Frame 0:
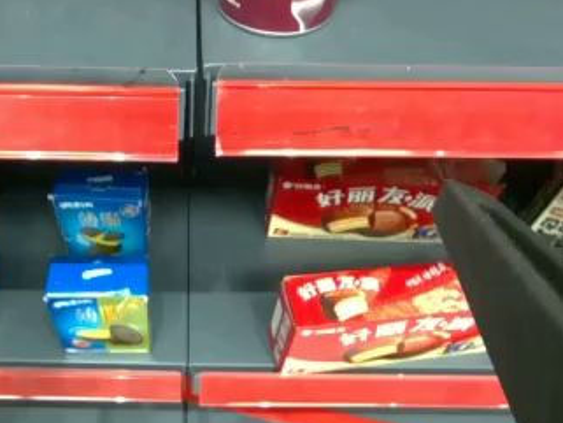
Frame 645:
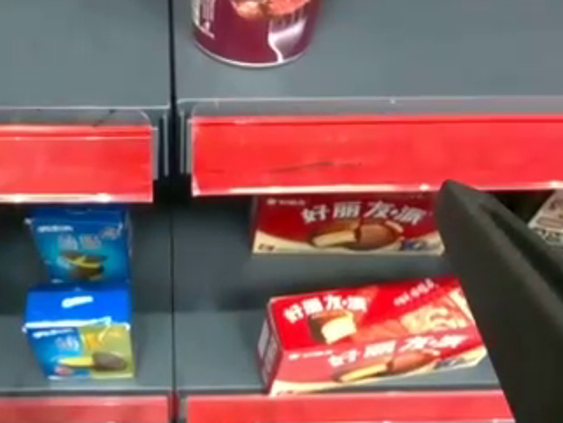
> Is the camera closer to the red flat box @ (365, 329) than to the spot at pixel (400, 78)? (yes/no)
No
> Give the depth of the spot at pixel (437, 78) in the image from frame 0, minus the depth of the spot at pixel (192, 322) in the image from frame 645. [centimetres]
-30.0
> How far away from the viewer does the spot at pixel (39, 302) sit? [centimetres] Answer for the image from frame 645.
51.1
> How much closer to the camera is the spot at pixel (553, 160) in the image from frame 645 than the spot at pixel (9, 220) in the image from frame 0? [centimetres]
32.7
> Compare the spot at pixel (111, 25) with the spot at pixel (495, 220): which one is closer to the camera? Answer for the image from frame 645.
spot at pixel (495, 220)
